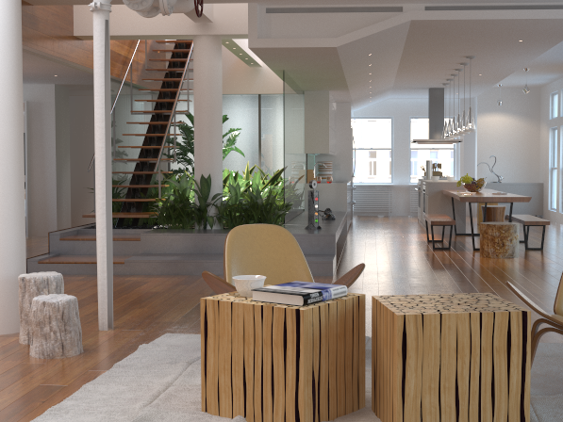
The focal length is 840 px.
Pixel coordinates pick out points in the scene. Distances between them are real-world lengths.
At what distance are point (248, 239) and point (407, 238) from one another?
7.61m

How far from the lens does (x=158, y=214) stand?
9789mm

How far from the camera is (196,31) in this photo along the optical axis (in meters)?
9.50

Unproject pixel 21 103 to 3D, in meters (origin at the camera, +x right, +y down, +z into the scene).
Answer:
(-1.71, -0.71, 5.60)

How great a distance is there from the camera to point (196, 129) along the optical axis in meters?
9.63

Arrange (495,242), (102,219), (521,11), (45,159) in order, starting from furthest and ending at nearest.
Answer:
(45,159)
(495,242)
(521,11)
(102,219)

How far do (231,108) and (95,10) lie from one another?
331 inches

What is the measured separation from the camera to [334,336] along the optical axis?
3551 mm

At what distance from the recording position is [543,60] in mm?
12656

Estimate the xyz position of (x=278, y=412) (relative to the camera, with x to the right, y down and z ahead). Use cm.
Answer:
(-1, 83, 346)

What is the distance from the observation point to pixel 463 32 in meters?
8.88

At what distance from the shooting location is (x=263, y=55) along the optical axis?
888 cm

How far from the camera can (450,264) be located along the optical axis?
9.18 m

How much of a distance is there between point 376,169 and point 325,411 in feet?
49.0

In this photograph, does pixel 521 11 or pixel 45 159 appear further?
pixel 45 159

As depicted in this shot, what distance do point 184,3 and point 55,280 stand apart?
2.19m

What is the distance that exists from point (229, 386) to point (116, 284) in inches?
175

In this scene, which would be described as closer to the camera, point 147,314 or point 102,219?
point 102,219

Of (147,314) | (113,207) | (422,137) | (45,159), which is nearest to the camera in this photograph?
(147,314)

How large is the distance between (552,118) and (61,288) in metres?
13.0

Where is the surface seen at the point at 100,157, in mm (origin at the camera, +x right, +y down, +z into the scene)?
(-1186, -351, 5571)

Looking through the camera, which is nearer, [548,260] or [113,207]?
[548,260]

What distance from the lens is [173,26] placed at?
31.3 ft
